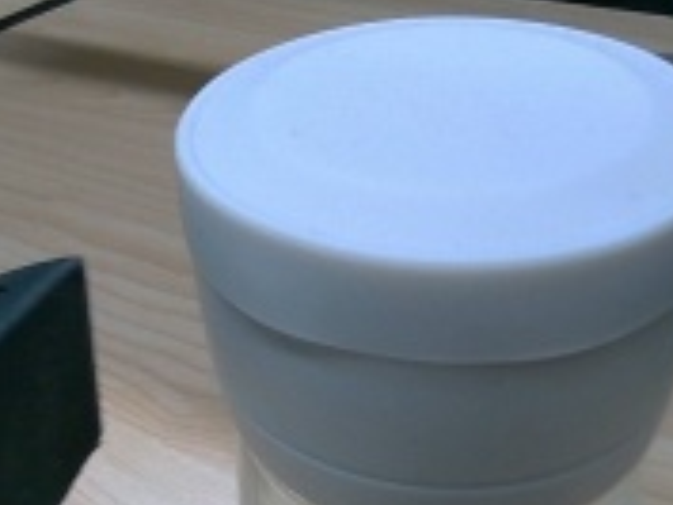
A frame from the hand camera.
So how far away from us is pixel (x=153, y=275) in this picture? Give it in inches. Around 13.5 in
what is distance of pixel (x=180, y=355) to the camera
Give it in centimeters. Around 30.0 cm
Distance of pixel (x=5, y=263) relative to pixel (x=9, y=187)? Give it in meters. Around 0.070 m
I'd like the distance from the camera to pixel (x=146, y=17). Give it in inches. Around 24.8 in
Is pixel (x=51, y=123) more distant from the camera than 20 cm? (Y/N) Y
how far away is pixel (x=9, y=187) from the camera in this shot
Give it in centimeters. Around 40.8 cm
